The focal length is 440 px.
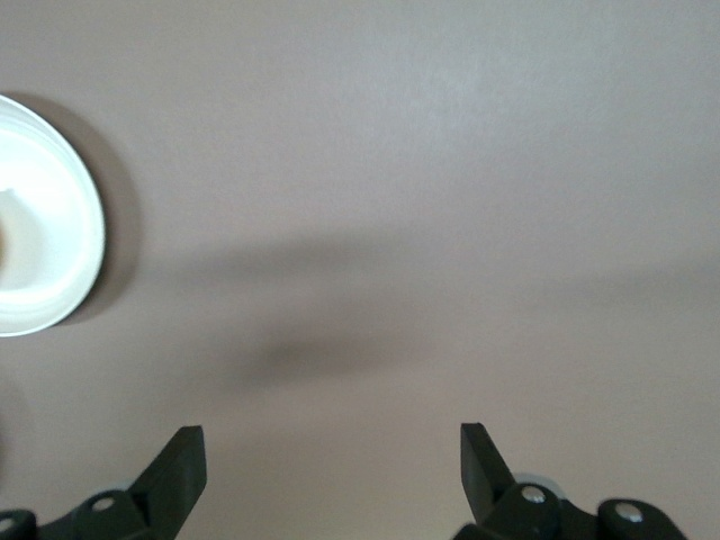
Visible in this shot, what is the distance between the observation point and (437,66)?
0.325 metres

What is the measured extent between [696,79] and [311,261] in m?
0.325

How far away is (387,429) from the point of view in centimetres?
39.8

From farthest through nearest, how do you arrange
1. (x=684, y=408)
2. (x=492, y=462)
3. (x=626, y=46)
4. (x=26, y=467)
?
(x=26, y=467) > (x=684, y=408) > (x=626, y=46) > (x=492, y=462)

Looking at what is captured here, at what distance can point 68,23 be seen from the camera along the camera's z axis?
32.5 centimetres

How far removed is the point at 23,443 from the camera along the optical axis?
1.350 feet

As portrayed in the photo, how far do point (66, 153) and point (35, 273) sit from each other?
0.352 feet

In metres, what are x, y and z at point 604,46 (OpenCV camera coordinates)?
(0.179, -0.167, 0.319)

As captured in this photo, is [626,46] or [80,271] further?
[80,271]

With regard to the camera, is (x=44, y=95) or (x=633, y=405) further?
(x=633, y=405)

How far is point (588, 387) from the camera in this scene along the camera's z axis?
15.07 inches

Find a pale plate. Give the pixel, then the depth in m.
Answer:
(56, 225), 0.353 m

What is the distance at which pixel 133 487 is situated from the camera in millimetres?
115

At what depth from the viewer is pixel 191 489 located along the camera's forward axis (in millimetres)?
138

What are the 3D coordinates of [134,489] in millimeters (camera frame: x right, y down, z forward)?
(-60, 58, 114)

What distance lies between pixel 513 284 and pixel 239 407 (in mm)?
267

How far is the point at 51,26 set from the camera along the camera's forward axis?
1.069 ft

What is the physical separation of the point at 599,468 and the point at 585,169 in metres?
0.274
